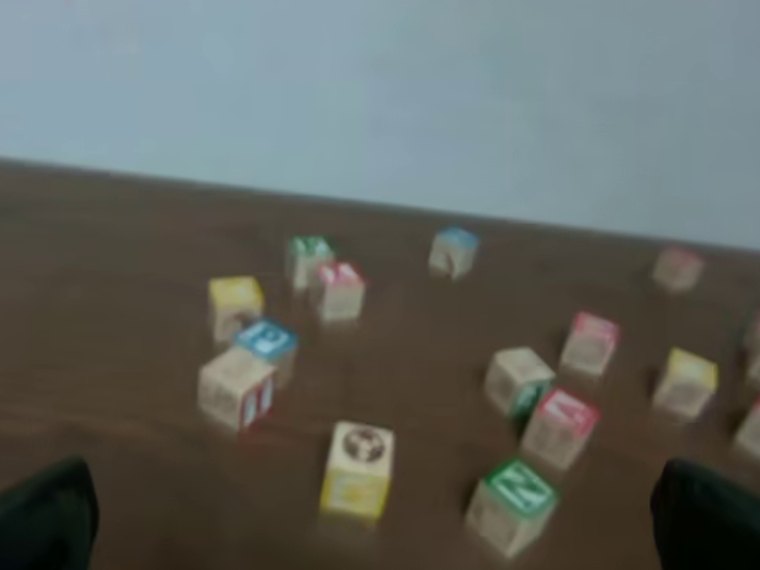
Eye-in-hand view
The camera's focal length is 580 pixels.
depth at the pale block at column 237, row 375:
310 mm.
the pale block at column 237, row 375 width (real):
45 mm.
gripper opening for the cube at column 565, row 419:
32 mm.
the cube at column 565, row 419 depth from viewpoint:
324 mm.
distance between the cube at column 565, row 419 and the pale block at column 237, row 375:
184 mm.
